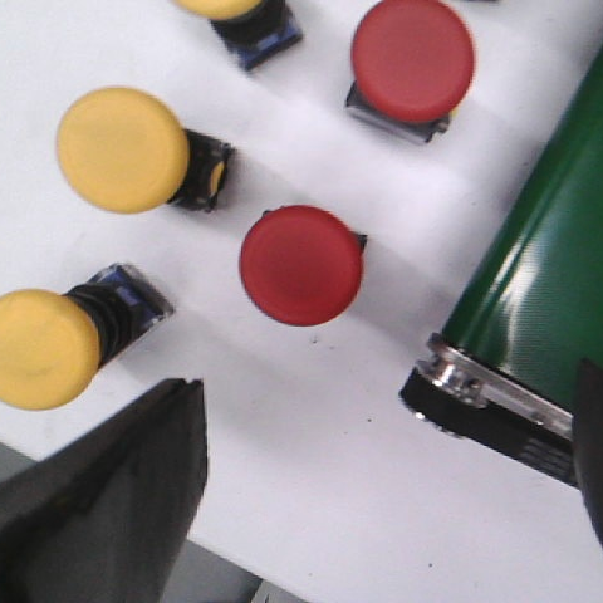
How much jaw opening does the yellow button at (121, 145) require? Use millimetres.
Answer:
37 mm
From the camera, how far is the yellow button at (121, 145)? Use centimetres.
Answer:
18.4 cm
